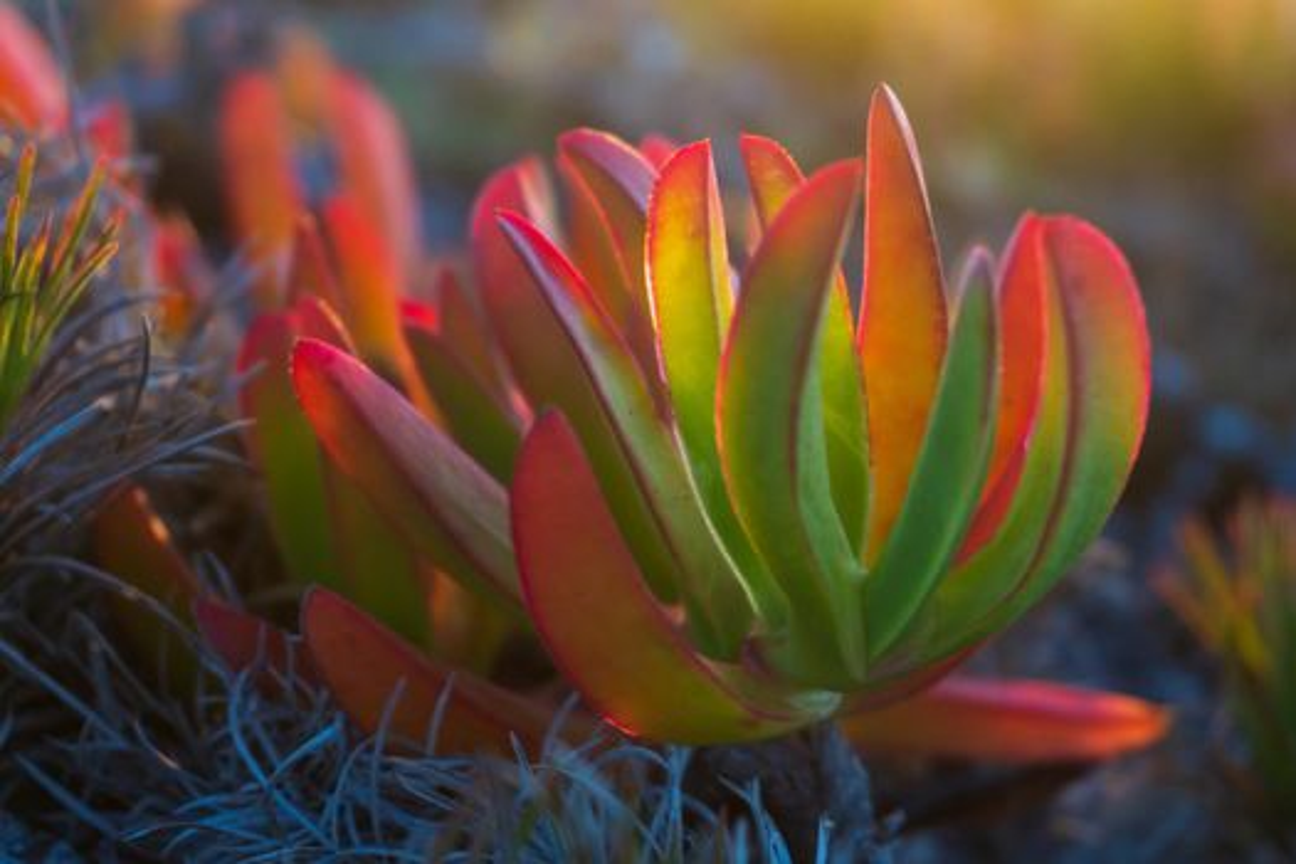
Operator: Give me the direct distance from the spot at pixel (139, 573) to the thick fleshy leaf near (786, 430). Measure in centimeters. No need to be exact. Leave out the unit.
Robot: 13
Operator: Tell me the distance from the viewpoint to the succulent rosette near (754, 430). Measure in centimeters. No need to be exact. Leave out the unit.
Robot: 38
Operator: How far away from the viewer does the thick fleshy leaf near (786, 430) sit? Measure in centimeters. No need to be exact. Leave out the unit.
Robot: 37
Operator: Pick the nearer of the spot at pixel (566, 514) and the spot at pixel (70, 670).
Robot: spot at pixel (566, 514)
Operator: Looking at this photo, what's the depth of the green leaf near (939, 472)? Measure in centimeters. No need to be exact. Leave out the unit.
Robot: 39
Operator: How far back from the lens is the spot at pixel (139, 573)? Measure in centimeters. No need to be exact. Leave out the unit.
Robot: 44
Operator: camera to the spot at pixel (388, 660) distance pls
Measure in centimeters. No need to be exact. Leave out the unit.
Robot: 40
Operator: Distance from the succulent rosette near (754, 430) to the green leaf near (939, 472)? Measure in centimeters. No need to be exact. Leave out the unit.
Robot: 3
